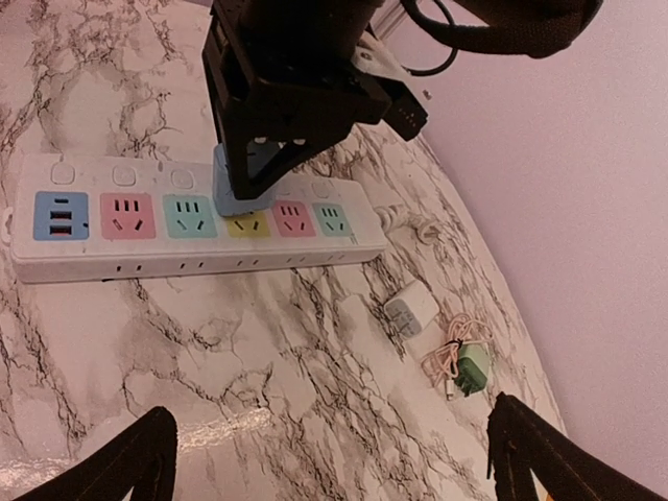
Q1. Need depth of the plug located at (224, 196) from the camera. (Unit: millimetres) No need to be exact.
A1. approx. 223 mm

Q2. Need depth of the white charger located at (412, 311) from the camera. (Unit: millimetres) No need to be exact.
A2. approx. 312 mm

Q3. Need depth of pixel (262, 204) from the camera. (Unit: millimetres) No need to be exact.
A3. approx. 246 mm

